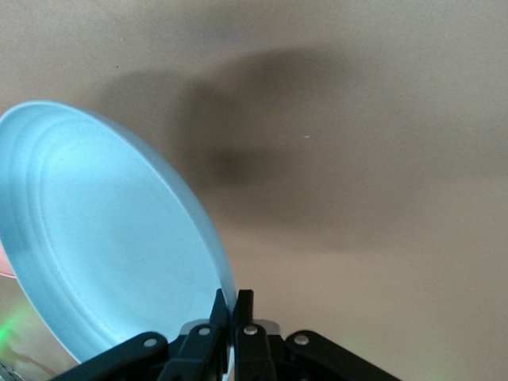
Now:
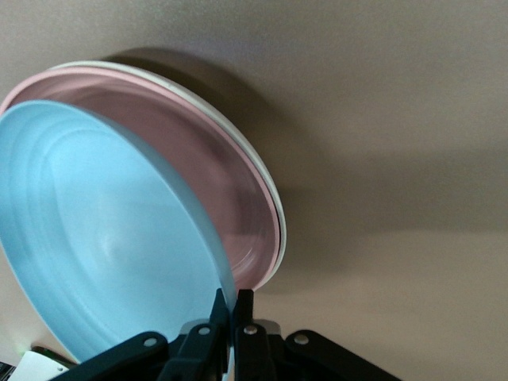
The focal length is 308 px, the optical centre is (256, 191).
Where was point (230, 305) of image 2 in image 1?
on the gripper
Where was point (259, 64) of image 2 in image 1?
hidden
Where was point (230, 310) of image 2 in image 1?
on the gripper
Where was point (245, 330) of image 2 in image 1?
on the gripper
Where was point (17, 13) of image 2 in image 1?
out of view
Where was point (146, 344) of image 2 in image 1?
on the gripper
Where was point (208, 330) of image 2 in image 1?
on the gripper
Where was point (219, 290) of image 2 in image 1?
on the gripper
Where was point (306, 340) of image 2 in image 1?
on the gripper
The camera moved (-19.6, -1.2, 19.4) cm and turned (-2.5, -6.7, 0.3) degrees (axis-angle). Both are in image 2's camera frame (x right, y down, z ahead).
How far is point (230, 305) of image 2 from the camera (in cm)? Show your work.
In image 1: it moves with the camera, so can't triangulate
Depth: about 14.0 cm
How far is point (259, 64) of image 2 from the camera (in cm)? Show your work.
In image 1: hidden, so can't triangulate
Depth: about 15.6 cm
